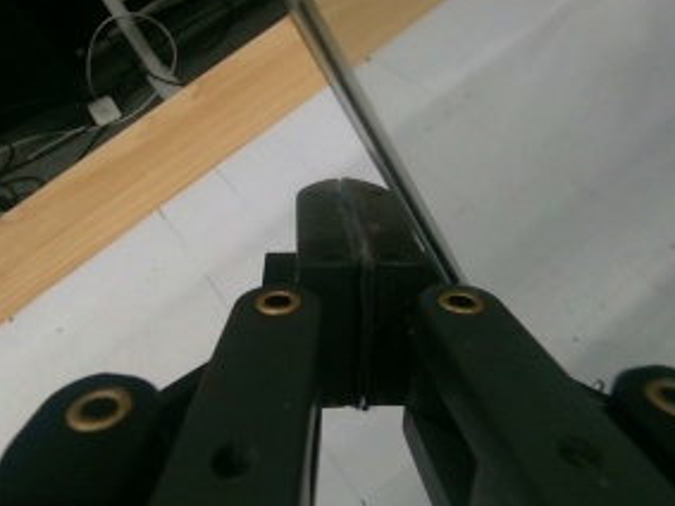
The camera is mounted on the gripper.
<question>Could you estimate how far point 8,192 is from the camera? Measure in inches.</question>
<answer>55.9 inches.</answer>
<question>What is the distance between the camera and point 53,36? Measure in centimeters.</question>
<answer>131.3 centimeters.</answer>
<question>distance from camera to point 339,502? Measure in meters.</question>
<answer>0.145 meters.</answer>
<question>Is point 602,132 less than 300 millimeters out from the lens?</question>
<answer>Yes.</answer>
